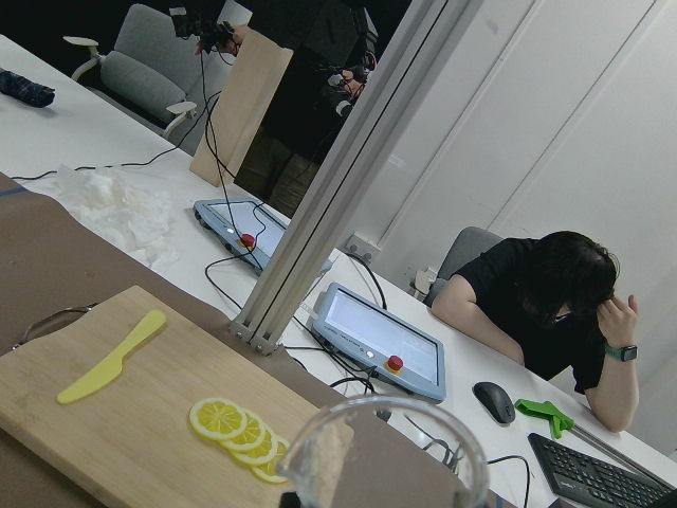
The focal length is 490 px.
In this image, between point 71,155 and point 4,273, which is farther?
point 71,155

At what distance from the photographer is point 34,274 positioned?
581mm

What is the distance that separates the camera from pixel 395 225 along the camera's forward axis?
101.89 inches

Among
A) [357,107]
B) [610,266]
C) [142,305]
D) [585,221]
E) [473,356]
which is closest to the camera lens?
[357,107]

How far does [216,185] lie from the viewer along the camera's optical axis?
1306 mm

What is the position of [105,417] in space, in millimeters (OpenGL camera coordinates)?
(-218, -154, -454)

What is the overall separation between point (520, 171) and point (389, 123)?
201.2 cm

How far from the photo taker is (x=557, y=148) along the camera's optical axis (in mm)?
2278

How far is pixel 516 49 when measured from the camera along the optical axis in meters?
2.189

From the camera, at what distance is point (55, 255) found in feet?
2.052

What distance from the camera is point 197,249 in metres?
1.006

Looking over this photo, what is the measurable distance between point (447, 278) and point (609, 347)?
2.538 ft

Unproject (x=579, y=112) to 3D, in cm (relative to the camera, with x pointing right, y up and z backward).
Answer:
(108.3, 63.1, -221.0)

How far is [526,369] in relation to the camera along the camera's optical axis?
4.373ft

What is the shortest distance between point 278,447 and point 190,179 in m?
0.900

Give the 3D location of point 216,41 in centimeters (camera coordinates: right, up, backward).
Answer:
(-34.8, 59.4, -138.0)

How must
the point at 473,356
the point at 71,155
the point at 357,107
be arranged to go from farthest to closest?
the point at 473,356
the point at 71,155
the point at 357,107

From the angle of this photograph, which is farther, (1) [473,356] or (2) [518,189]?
(2) [518,189]

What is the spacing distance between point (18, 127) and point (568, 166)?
2166 mm

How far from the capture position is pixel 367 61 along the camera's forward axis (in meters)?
1.165

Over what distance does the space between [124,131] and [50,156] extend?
0.312m

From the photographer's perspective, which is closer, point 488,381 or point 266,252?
point 266,252

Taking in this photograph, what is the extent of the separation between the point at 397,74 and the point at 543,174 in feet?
6.703
